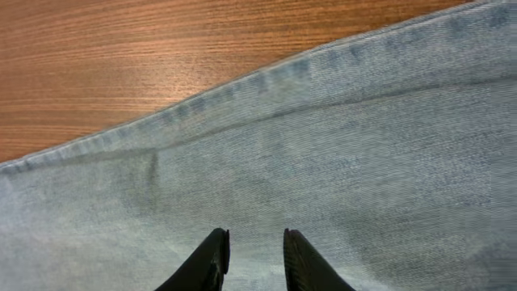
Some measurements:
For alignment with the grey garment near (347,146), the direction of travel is right.
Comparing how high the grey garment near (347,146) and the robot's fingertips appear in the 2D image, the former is higher.
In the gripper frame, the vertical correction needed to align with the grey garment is 0.3 inches up.
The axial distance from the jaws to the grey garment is 2.4 inches.
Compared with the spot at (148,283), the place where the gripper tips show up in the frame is higher.
